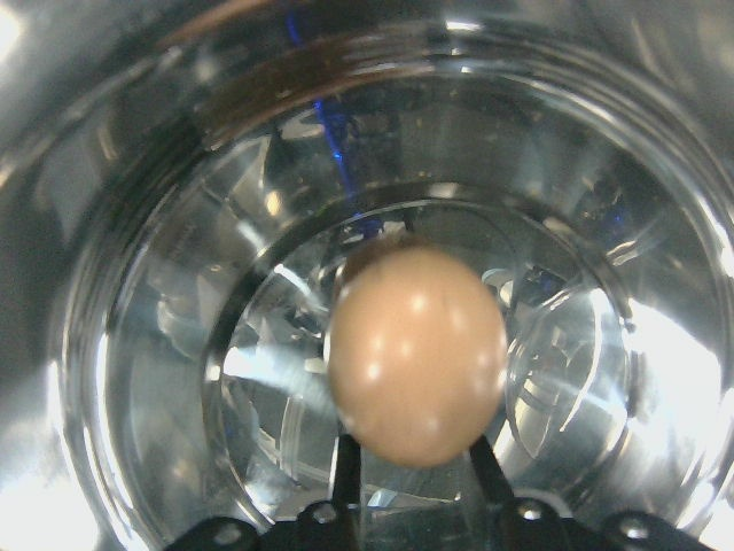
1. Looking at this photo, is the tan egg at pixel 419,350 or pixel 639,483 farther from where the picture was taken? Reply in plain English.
The more distant is pixel 639,483.
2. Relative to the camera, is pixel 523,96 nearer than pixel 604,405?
yes
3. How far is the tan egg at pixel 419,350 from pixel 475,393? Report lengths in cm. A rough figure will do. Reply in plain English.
About 2 centimetres apart.
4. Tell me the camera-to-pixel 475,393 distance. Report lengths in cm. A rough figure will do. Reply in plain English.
Close to 16 centimetres.
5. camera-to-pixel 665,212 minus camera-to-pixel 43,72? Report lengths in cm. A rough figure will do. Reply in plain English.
The gap is 4 centimetres.
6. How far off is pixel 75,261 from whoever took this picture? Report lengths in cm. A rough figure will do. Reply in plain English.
Looks like 22 centimetres.
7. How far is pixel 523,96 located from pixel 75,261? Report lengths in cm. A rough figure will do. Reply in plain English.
roughly 18 centimetres
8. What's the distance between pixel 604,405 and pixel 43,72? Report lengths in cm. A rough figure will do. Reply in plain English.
I'd say 27 centimetres.
